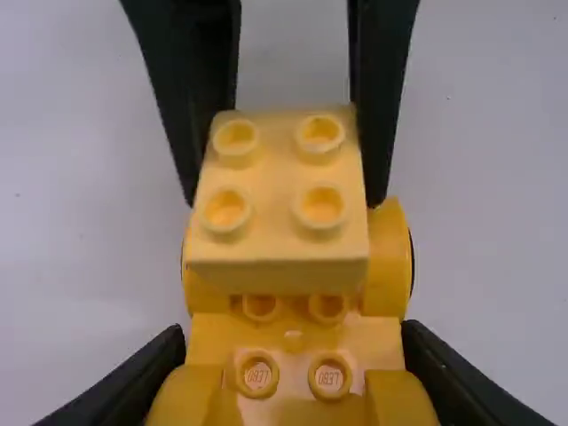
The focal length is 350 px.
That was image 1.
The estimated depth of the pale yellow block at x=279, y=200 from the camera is 7 centimetres.
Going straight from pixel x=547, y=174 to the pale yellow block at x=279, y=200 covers 12 centimetres.
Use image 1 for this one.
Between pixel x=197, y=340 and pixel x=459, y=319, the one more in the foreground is pixel x=197, y=340.
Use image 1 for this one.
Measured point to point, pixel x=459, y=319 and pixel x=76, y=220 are 14 centimetres apart.
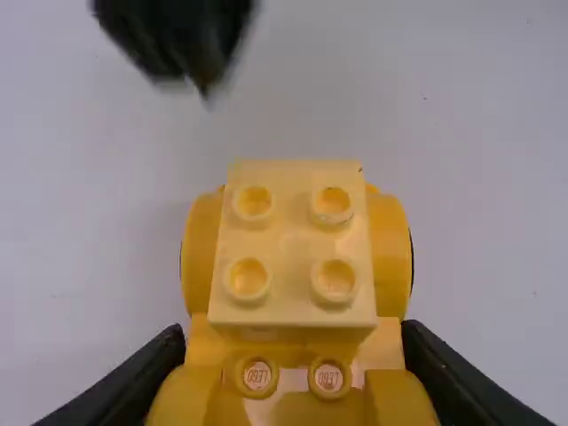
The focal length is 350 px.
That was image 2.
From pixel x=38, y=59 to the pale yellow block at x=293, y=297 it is 19 centimetres.
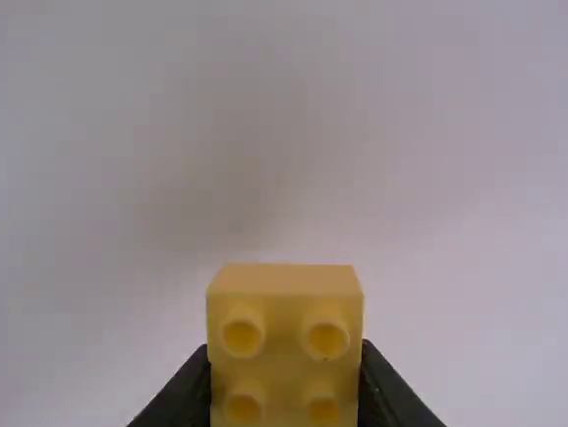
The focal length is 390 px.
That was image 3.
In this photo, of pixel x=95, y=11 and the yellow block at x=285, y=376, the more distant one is pixel x=95, y=11.
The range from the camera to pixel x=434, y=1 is 15 centimetres.
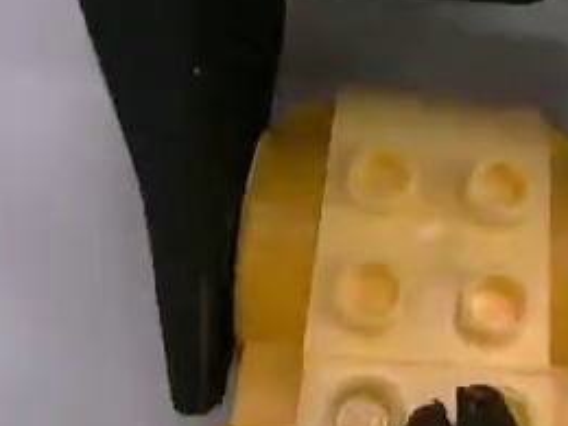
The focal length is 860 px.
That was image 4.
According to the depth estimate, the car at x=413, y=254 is 12 centimetres from the camera.
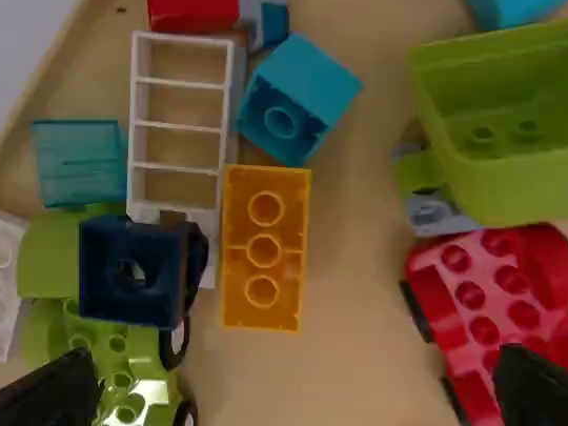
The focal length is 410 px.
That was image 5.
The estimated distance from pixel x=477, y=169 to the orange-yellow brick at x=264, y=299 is 9 centimetres.
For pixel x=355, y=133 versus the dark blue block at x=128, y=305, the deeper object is pixel x=355, y=133.
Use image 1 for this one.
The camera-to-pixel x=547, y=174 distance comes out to 13 centimetres.
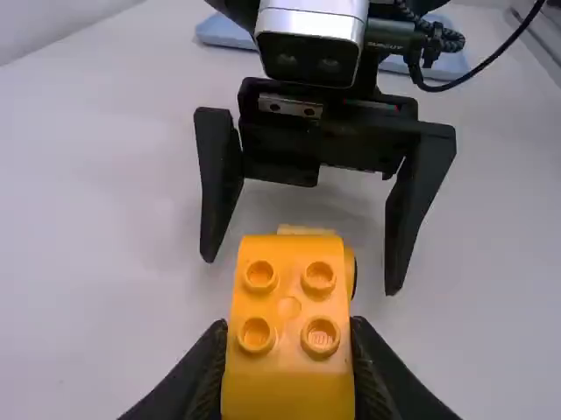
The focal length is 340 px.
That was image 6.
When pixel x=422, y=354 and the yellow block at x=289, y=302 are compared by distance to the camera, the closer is the yellow block at x=289, y=302.
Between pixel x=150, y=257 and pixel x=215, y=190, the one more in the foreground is pixel x=215, y=190.
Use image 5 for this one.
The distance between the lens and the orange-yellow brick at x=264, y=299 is 16 centimetres.
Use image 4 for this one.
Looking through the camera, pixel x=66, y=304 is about 16 centimetres away.
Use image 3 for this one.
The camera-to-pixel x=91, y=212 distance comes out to 14 centimetres.
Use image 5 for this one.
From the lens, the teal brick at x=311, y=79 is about 15 centimetres away.
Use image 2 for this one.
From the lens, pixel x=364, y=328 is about 7 centimetres away.
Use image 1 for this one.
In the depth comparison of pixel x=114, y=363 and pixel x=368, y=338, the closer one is pixel x=368, y=338.
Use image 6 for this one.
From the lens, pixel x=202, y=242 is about 17 centimetres away.
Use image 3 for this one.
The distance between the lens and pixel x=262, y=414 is 8 centimetres.
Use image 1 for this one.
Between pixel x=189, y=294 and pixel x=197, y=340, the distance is 1 centimetre.
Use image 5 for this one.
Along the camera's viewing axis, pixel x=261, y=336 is 19 centimetres out.
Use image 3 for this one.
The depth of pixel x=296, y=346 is 8 centimetres.
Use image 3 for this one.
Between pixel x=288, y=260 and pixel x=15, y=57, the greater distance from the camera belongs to pixel x=288, y=260.
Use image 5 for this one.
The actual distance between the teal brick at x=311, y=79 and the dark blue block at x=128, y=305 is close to 10 centimetres.
